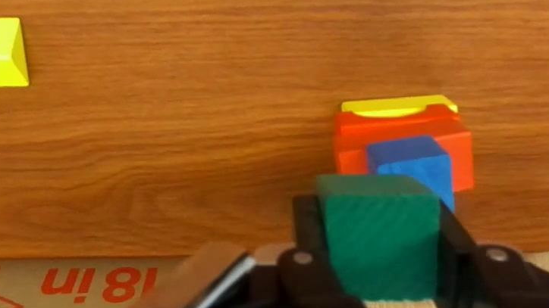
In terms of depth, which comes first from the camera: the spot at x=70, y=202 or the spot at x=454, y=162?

the spot at x=454, y=162

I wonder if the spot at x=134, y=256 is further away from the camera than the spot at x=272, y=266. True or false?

true

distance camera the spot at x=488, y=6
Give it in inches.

approx. 12.9 inches

